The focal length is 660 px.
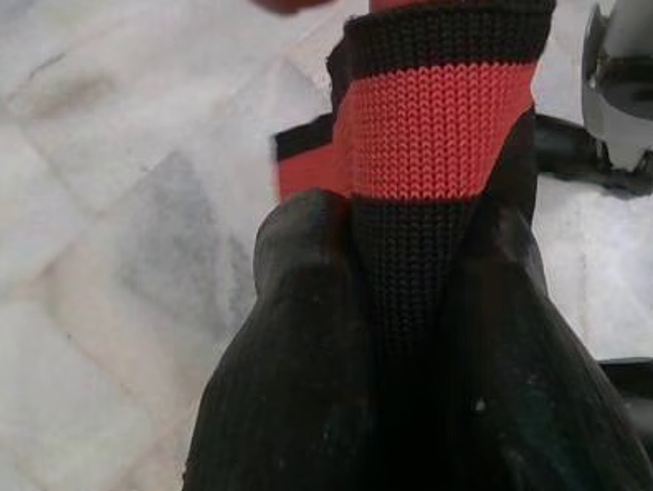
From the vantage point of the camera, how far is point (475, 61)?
63 mm

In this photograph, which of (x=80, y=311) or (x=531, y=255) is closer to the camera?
(x=531, y=255)

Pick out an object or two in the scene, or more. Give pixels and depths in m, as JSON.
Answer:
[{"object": "red-banded collar", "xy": [440, 124], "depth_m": 0.065}]

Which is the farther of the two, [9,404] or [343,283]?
[9,404]

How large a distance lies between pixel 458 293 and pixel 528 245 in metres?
0.012

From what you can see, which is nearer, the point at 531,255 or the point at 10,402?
the point at 531,255

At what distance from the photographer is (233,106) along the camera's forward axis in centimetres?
80.8

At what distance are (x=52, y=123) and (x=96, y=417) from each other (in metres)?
0.360

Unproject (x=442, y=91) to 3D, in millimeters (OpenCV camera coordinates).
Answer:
(11, -15, 64)

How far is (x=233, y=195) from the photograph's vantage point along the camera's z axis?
79.7 centimetres

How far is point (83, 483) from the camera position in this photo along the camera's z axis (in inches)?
30.44

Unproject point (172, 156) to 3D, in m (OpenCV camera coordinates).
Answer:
(-0.185, -0.108, 0.805)

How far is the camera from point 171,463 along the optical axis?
2.522 ft

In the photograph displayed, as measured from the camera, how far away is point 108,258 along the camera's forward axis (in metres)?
0.797

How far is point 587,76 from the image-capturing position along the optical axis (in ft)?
1.547

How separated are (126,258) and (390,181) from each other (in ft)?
2.519

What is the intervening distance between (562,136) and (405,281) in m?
0.732

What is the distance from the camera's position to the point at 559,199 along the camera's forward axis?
76.0cm
